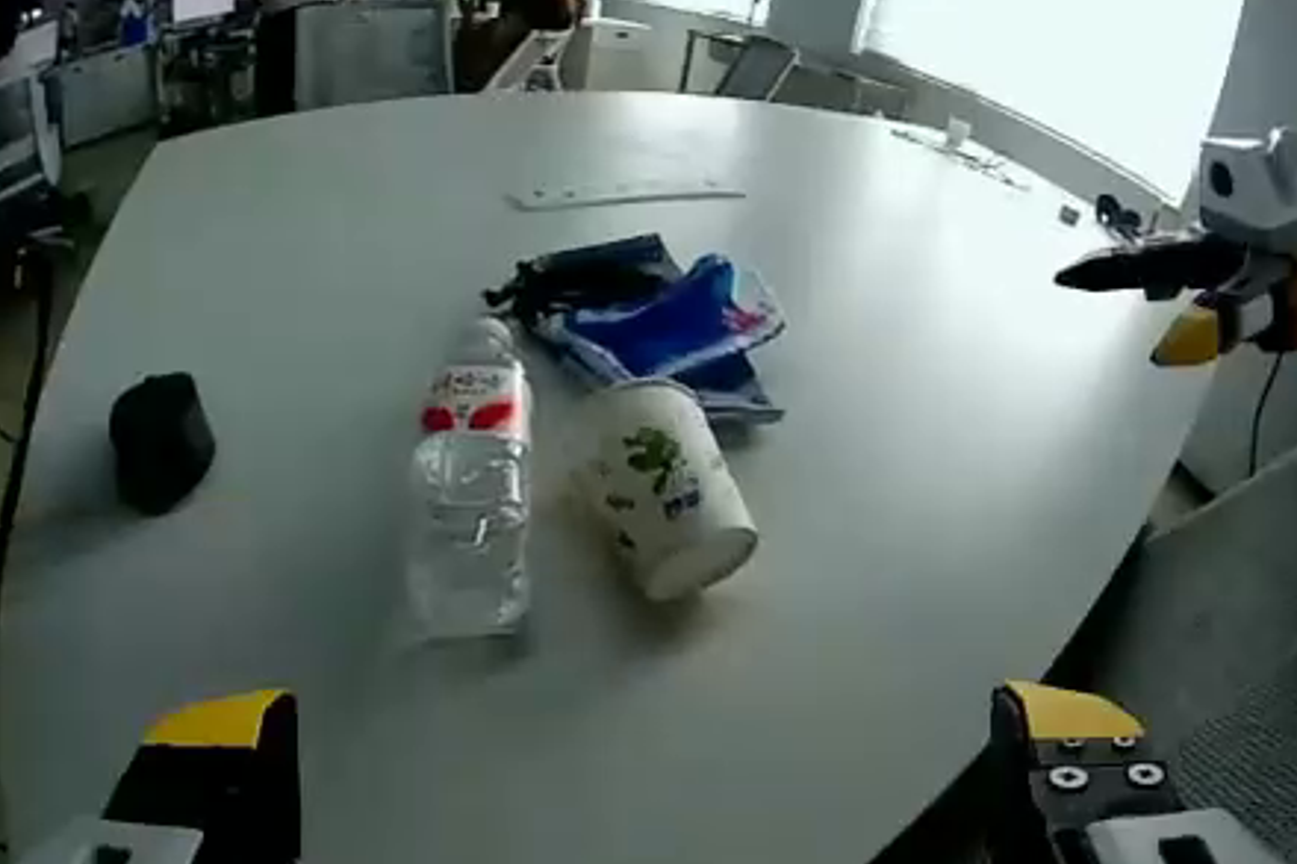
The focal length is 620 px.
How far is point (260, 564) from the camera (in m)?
0.24
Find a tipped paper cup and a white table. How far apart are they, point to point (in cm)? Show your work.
Tipped paper cup: at (664, 493), depth ~ 24.5 cm
White table: at (868, 287), depth ~ 56.6 cm
Difference in the image plane ~ 26.4 cm
Depth difference = 56.6 - 24.5 = 32.1 cm
Straight-line distance = sqrt(difference in the image plane**2 + depth difference**2) = sqrt(26.4**2 + 32.1**2) = 41.6 cm
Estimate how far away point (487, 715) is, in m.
0.21
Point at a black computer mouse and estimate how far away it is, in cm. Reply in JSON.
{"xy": [160, 440], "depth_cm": 24.8}
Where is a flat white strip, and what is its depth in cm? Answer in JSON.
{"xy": [623, 190], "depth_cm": 66.0}
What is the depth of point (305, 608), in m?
0.23
